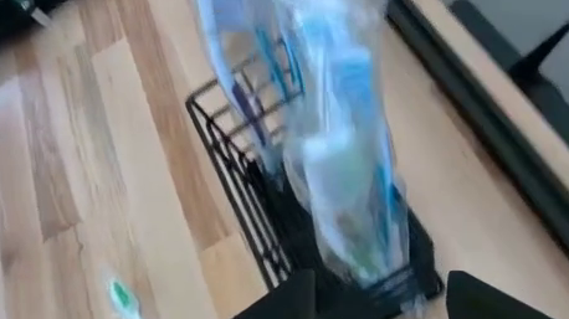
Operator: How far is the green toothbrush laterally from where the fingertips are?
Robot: left: 0.177 m
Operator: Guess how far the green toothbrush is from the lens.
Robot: approximately 0.303 m
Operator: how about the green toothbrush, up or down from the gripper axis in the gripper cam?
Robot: down
